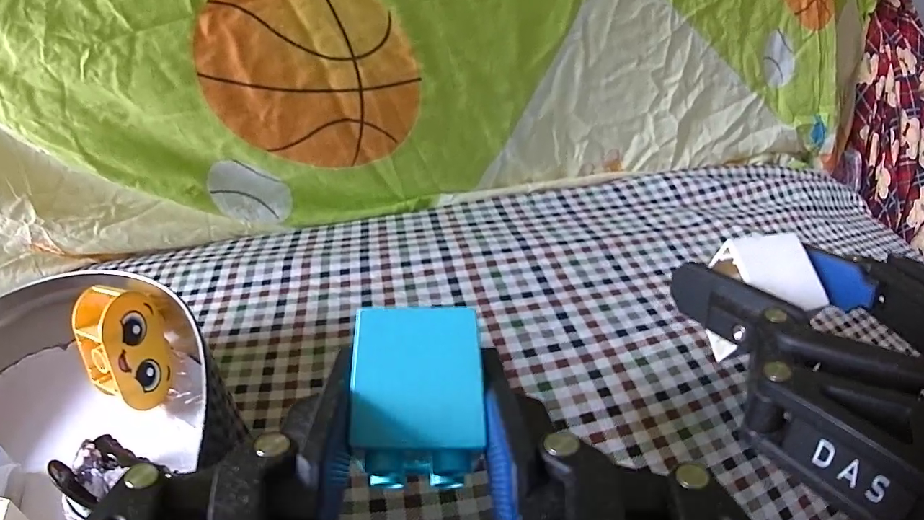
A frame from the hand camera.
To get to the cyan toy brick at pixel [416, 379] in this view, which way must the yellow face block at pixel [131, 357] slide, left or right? right
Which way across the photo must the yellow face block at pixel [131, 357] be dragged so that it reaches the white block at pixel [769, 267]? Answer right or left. right
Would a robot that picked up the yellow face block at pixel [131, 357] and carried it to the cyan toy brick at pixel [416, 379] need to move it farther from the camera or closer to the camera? closer
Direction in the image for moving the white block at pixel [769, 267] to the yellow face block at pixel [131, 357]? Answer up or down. down
